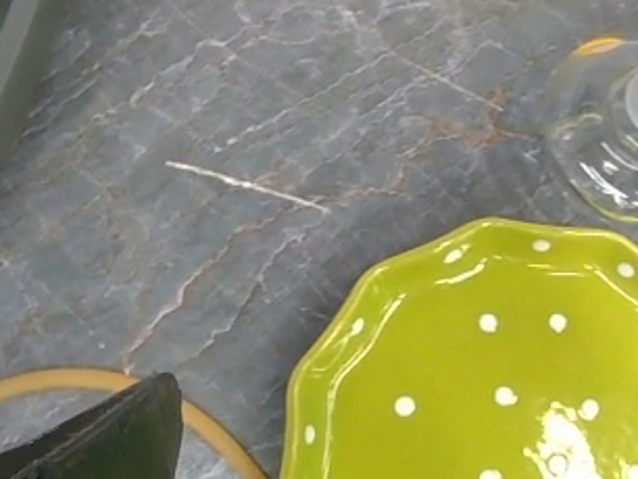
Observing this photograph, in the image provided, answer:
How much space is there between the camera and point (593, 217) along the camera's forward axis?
1.125 feet

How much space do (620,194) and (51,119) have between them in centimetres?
23.2

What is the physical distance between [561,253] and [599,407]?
0.209ft

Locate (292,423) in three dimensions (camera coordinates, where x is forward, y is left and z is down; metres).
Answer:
(0.299, 0.009, 0.068)

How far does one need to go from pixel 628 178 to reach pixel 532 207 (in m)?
0.059

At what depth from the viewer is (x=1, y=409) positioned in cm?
32.6

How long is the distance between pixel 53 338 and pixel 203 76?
0.125 meters

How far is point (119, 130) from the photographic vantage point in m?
0.355

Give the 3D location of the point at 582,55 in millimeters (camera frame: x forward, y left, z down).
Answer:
(315, -103, -72)

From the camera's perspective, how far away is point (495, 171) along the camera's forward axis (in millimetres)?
349

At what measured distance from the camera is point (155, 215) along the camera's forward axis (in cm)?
34.5

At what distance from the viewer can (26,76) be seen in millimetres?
315

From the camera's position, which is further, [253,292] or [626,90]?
[253,292]

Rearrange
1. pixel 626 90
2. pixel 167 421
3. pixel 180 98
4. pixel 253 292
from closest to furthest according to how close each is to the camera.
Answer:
pixel 167 421, pixel 626 90, pixel 253 292, pixel 180 98

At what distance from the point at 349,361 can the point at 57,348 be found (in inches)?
4.52

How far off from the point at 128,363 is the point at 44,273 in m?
0.050

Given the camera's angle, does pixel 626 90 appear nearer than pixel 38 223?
Yes

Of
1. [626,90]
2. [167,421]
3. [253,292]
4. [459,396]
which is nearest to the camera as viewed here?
[167,421]

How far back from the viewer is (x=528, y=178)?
0.347 metres

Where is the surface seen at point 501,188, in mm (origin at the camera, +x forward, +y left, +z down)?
(346, -78, -22)

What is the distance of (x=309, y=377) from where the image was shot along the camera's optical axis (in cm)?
30.5

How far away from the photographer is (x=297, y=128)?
1.164 feet

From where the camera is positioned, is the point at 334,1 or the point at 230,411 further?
the point at 334,1
